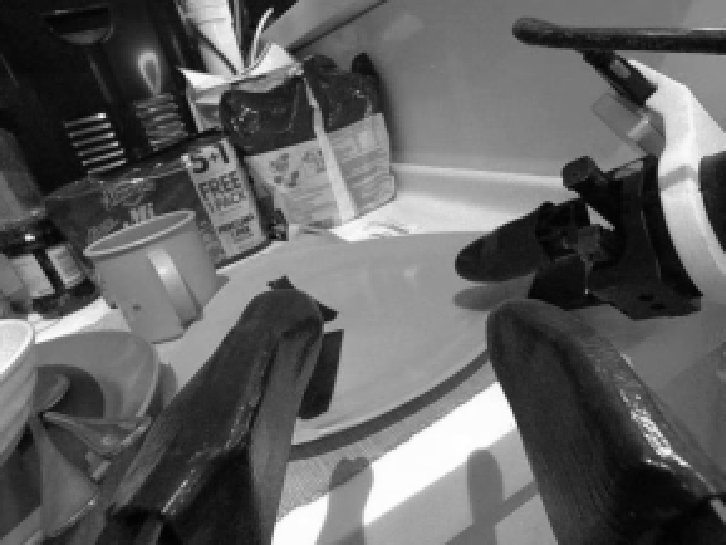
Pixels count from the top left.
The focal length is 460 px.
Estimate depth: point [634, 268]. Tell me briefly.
The distance from the camera to point [634, 268] is 6.5 inches.
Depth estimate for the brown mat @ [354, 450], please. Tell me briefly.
The depth of the brown mat @ [354, 450] is 7.6 inches.
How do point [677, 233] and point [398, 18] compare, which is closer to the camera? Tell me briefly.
Between point [677, 233] and point [398, 18], the lens is nearest to point [677, 233].
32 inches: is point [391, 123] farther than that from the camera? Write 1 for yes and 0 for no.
0
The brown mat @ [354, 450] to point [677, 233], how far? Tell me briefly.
Measured point to point, the brown mat @ [354, 450] and point [677, 233] are 5.7 inches apart.
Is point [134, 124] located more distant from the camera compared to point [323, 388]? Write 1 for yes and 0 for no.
1
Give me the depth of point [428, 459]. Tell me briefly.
The camera is separated from point [428, 459] by 7.1 inches.
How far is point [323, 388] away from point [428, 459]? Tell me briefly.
The actual distance between point [323, 388] and point [428, 459] is close to 2.8 inches.
